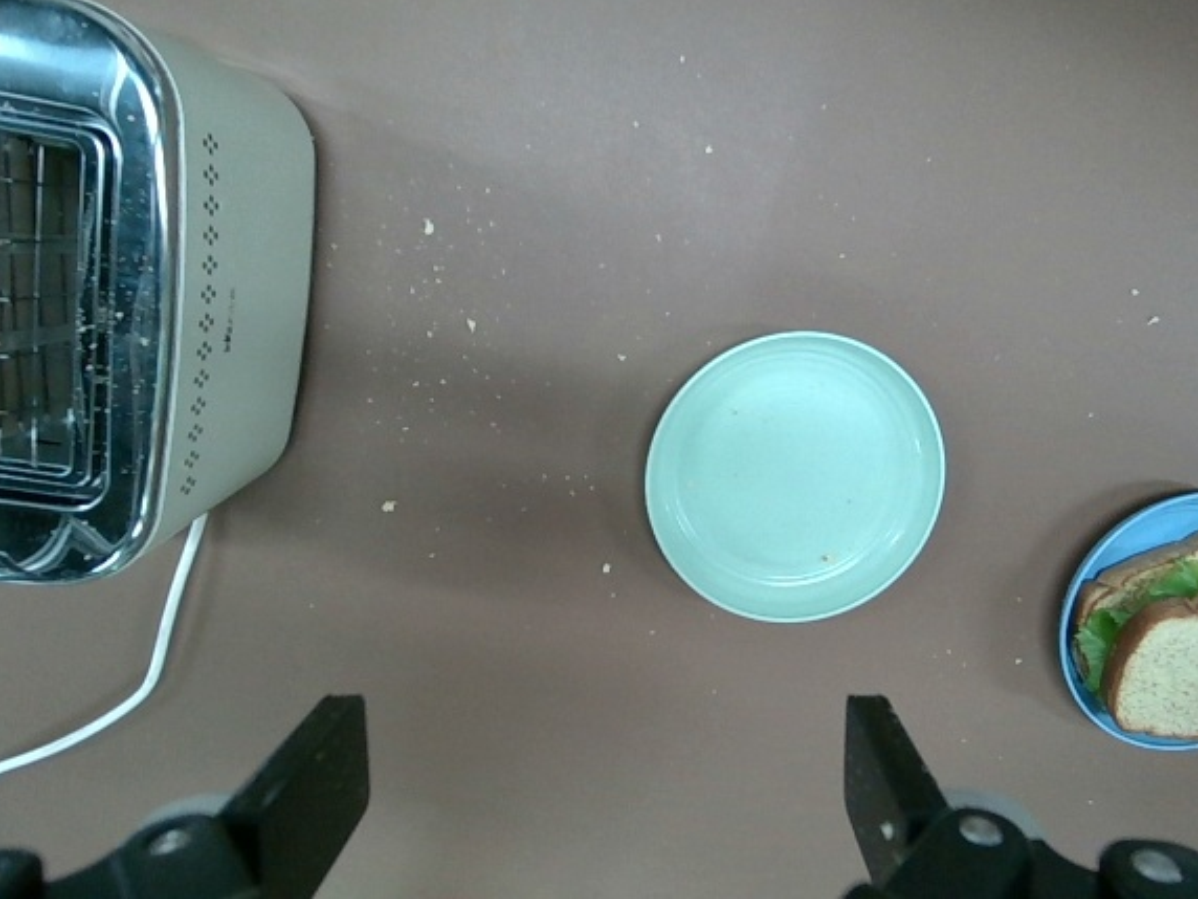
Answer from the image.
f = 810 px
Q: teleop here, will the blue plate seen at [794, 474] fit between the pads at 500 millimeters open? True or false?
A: True
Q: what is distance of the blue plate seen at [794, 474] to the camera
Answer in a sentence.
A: I'd say 552 millimeters.
